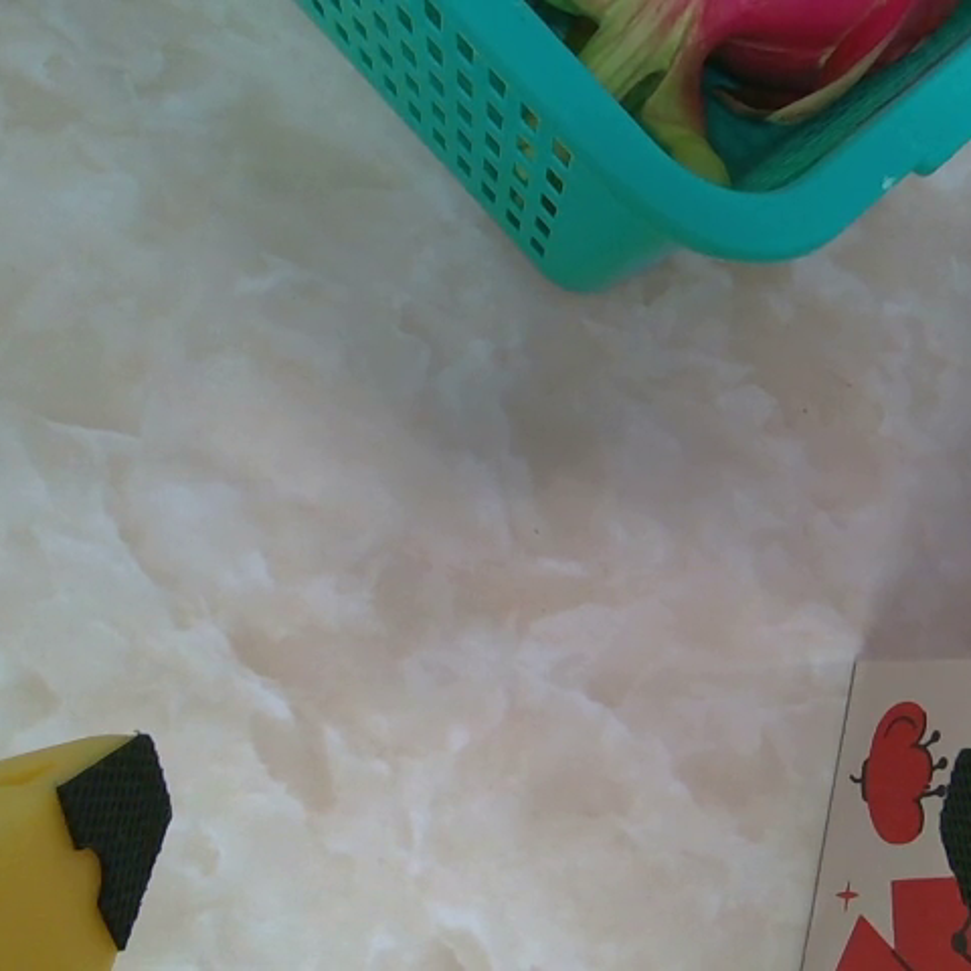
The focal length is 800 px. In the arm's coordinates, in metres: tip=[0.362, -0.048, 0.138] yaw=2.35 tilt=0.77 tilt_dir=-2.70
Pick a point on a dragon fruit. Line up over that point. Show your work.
Dragon fruit: at (793, 55)
Going straight down, the gripper lands at: (406, 739)
Gap right in the image ≈ 0.097 m
Gap up in the image ≈ 0.198 m
Image right, in the arm's axes = (cos(yaw), sin(yaw)) = (cos(2.35), sin(2.35)) = (-0.703, 0.711)
Image up, in the arm's axes = (-sin(yaw), cos(yaw)) = (-0.711, -0.703)
Move = gap right · image right + gap up · image up = 0.097 · (-0.703, 0.711) + 0.198 · (-0.711, -0.703) = (-0.209, -0.070) m
New position = tip + move = (0.362, -0.048) + (-0.209, -0.070) = (0.153, -0.118) m
Length of the move = √((-0.209)² + (-0.070)²) = 0.220 m
Lined up to begin with (within 0.02 m)? 0.220 ≥ 0.02, so no
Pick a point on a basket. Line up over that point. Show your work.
Basket: at (577, 223)
Going straight down, the gripper lands at: (406, 739)
Gap right in the image ≈ 0.030 m
Gap up in the image ≈ 0.128 m
Image right, in the arm's axes = (cos(yaw), sin(yaw)) = (cos(2.35), sin(2.35)) = (-0.703, 0.711)
Image up, in the arm's axes = (-sin(yaw), cos(yaw)) = (-0.711, -0.703)
Move = gap right · image right + gap up · image up = 0.030 · (-0.703, 0.711) + 0.128 · (-0.711, -0.703) = (-0.112, -0.069) m
New position = tip + move = (0.362, -0.048) + (-0.112, -0.069) = (0.250, -0.117) m
Length of the move = √((-0.112)² + (-0.069)²) = 0.132 m
Lined up to begin with (within 0.02 m)? 0.132 ≥ 0.02, so no
